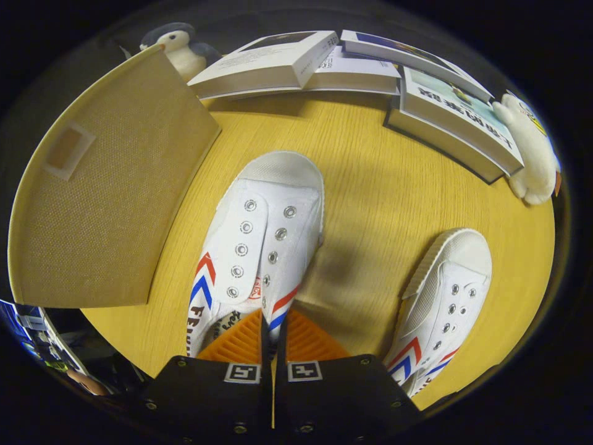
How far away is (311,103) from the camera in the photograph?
22.2 cm

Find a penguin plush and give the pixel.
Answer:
[178, 46]

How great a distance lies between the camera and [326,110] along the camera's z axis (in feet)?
0.71

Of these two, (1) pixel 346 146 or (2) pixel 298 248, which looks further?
(1) pixel 346 146

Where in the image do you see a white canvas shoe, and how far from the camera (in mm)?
(259,237), 140 mm

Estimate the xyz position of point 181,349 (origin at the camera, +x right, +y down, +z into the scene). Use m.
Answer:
(-0.118, 0.155, 0.148)

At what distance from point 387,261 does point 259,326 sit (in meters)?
0.12

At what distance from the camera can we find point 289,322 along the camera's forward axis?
4.50 inches

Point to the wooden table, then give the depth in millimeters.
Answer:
[379, 185], 181 millimeters

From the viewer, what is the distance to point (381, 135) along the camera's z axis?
19.8 centimetres

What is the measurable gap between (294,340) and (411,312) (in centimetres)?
9.0

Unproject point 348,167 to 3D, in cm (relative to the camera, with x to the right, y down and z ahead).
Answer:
(5.2, -6.2, 19.0)

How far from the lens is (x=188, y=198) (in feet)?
0.65

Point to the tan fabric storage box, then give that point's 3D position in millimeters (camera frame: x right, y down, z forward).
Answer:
[107, 185], at (-135, -34, 97)

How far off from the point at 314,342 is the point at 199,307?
91 millimetres

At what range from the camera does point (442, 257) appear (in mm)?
124

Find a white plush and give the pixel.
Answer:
(534, 155)

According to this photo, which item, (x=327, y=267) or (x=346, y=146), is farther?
(x=346, y=146)

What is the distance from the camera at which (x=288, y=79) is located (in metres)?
0.14

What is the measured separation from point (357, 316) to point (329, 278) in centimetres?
4.6

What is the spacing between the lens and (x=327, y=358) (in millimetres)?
75

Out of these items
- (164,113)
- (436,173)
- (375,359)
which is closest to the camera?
(375,359)
